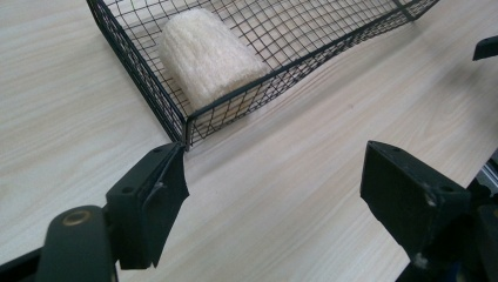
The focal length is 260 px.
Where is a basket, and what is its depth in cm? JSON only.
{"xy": [297, 32], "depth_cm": 29.3}
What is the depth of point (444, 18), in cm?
37.4
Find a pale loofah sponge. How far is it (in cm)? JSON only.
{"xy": [212, 64], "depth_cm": 17.8}
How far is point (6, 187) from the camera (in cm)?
17.9
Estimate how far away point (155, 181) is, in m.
0.075
